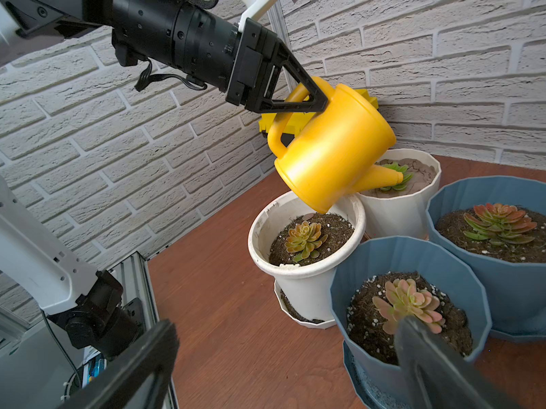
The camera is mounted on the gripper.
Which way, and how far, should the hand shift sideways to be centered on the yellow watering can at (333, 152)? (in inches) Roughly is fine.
right 2 inches
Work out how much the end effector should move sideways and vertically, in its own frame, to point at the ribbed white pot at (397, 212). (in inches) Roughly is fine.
right 6 inches, down 3 inches
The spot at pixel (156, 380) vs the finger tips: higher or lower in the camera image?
lower
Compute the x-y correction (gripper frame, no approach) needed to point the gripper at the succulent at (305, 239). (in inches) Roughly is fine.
right 1 inch, down 4 inches
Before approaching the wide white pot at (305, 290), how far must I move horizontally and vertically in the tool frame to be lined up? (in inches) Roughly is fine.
right 1 inch, down 6 inches
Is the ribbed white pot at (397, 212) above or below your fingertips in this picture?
above
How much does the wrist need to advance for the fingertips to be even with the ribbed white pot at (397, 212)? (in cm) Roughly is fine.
about 23 centimetres
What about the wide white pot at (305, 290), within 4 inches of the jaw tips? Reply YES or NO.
NO
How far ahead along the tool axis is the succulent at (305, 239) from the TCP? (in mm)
about 218 millimetres
